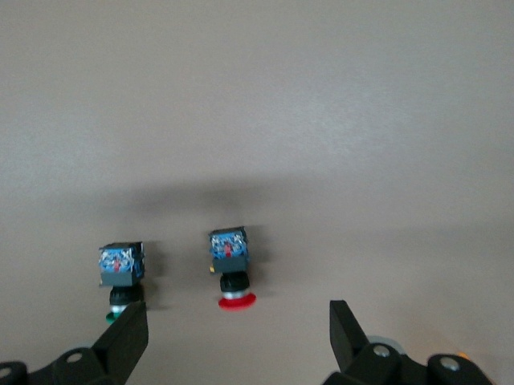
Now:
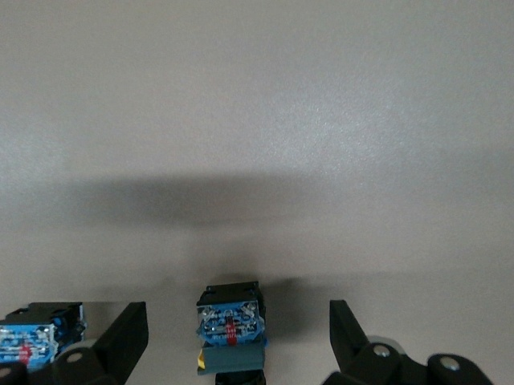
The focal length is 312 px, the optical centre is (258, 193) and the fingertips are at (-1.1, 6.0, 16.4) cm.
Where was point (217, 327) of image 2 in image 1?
[220, 248]
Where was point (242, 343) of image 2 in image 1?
[234, 256]
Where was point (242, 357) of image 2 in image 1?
[234, 264]
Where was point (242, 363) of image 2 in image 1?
[235, 267]
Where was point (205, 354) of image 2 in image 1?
[214, 264]
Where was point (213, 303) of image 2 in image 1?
[217, 234]
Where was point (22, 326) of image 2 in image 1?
[115, 249]
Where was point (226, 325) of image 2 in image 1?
[225, 246]
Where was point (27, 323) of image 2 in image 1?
[117, 248]
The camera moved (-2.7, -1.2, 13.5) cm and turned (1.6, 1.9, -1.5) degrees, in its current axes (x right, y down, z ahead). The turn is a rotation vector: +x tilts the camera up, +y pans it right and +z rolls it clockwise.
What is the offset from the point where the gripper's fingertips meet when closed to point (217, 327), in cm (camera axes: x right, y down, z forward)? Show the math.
Same point in image 1: (220, 248)
Lens distortion: small
Without the rotation = (220, 248) rotated by (-1.6, -1.9, 1.5) degrees = (208, 256)
Disparity in y = 256 - 327 = -71 px
Pixels from centre = 256 - 193 = 63 px
Depth = (focal length * move down - pixels from centre * move ahead) / disparity = (312 * (-1.2) - 63 * 13.5) / (-71) = (-374.4 - 850.5) / (-71) = -1224.9 / (-71) = 17.3 cm
Right of the camera = (x - centre x) * depth / focal length = (217 - 258) * 17.3 / 312 = -2.3 cm
Down from the camera = (y - centre y) * depth / focal length = (327 - 193) * 17.3 / 312 = 7.4 cm
From the fingertips = (right, down, depth) - fingertips = (-2.3, 7.4, 17.3) - (-1.1, 6.0, 16.4) = (-1.2, 1.4, 0.9) cm
Between the fingers? maybe
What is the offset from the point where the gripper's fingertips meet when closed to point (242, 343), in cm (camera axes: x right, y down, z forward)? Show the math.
Same point in image 1: (234, 256)
Lens distortion: small
Without the rotation = (234, 256) rotated by (-1.6, -1.9, 1.5) degrees = (222, 265)
Disparity in y = 265 - 343 = -78 px
Pixels from centre = 265 - 193 = 72 px
Depth = (focal length * move down - pixels from centre * move ahead) / disparity = (312 * (-1.2) - 72 * 13.5) / (-78) = (-374.4 - 972) / (-78) = -1346.4 / (-78) = 17.3 cm
Right of the camera = (x - centre x) * depth / focal length = (242 - 258) * 17.3 / 312 = -0.9 cm
Down from the camera = (y - centre y) * depth / focal length = (343 - 193) * 17.3 / 312 = 8.3 cm
From the fingertips = (right, down, depth) - fingertips = (-0.9, 8.3, 17.3) - (-1.1, 6.0, 16.4) = (0.2, 2.3, 0.9) cm
Between the fingers? no
